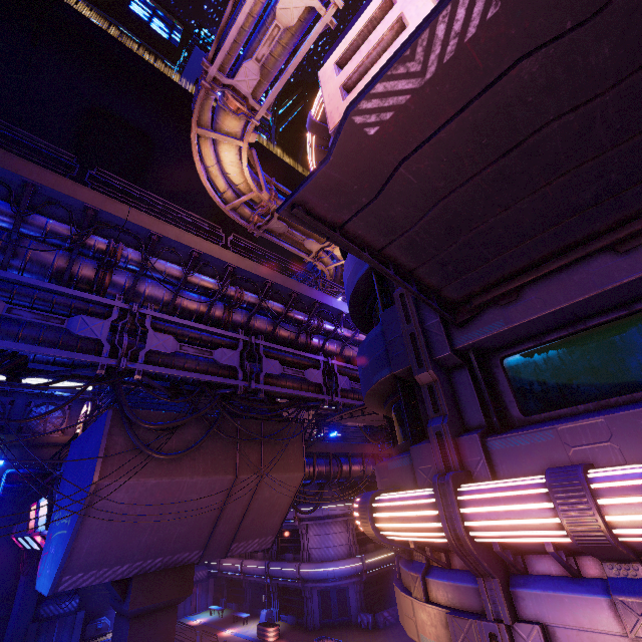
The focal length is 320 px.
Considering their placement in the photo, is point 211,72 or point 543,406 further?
point 211,72

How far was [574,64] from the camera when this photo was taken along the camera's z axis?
2934 millimetres

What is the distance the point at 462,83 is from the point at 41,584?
2091cm

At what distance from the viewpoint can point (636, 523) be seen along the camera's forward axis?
3.43 meters

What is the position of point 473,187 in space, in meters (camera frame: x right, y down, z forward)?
(1.92, -1.68, 4.04)

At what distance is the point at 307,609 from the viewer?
28.3m

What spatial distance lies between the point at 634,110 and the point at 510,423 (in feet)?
15.3

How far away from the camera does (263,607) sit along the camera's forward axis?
32594mm

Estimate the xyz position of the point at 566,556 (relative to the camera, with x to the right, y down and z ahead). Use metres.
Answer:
(3.34, 3.20, 4.37)

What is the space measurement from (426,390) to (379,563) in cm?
3260

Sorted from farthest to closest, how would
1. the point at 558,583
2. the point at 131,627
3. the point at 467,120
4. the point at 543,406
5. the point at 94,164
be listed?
the point at 94,164 → the point at 131,627 → the point at 543,406 → the point at 558,583 → the point at 467,120

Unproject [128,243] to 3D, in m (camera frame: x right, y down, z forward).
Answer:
(-7.21, -2.92, 12.05)

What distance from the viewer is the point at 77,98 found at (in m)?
50.2

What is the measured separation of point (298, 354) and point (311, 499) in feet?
71.7

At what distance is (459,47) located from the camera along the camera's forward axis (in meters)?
2.69

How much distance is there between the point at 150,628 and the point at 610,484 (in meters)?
18.6

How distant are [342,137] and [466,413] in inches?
210

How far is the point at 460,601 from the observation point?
5.12 m

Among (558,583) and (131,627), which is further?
(131,627)

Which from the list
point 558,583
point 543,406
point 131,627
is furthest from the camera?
point 131,627

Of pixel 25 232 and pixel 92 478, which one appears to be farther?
pixel 92 478

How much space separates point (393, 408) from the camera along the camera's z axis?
338 inches

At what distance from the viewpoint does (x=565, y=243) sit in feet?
16.4
